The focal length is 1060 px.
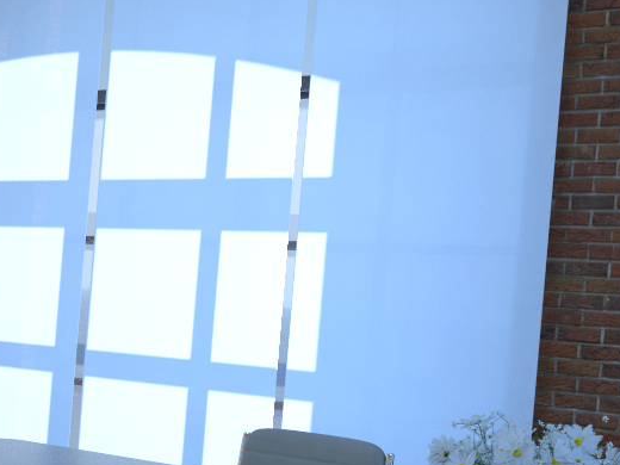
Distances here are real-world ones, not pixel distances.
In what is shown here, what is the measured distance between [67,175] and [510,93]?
251 cm

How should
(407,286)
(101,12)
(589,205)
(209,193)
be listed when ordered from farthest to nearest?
(101,12) > (209,193) > (407,286) > (589,205)

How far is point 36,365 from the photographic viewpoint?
5.68 m

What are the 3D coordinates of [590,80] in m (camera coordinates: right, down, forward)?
(1.12, -0.60, 4.22)

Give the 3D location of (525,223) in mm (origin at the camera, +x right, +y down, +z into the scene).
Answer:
(861, -38, 4210)

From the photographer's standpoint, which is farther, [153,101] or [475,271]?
[153,101]

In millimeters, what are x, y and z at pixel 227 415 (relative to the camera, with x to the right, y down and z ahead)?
(-389, 854, 4927)

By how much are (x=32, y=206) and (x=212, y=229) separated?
4.10ft

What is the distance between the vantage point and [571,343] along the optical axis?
4103 millimetres

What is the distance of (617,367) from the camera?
3.98 m

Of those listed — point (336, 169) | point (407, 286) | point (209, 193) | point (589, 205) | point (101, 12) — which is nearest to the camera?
point (589, 205)

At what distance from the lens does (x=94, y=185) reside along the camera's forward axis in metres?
6.40

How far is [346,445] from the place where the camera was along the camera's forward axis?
2984 millimetres

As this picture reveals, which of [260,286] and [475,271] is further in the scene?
[260,286]

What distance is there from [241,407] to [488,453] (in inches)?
138

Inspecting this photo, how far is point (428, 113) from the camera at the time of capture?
14.9 ft

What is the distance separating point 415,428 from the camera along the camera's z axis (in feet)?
14.3

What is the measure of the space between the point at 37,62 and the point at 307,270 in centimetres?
214

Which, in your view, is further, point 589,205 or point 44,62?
point 44,62

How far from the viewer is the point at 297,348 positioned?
4.75 m

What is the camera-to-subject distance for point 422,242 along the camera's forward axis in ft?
14.6

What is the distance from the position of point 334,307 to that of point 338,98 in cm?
93

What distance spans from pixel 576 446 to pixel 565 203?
296 cm
